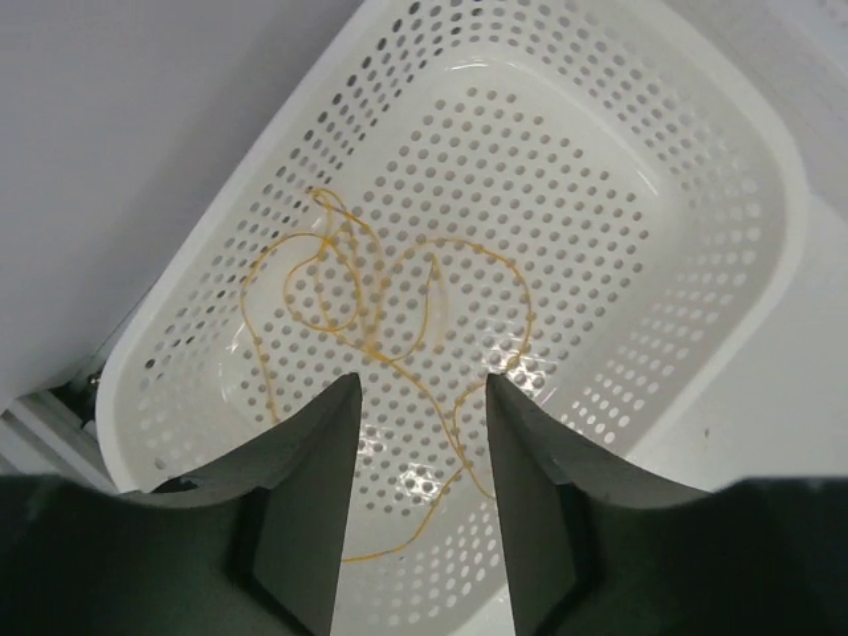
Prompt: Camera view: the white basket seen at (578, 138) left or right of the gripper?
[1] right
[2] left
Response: [1]

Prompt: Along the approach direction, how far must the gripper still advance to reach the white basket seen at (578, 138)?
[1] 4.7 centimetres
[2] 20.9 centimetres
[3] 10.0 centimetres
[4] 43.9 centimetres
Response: [2]

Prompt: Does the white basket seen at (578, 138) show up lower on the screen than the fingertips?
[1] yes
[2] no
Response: [2]

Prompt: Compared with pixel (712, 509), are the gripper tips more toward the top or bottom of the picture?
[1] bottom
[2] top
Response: [2]

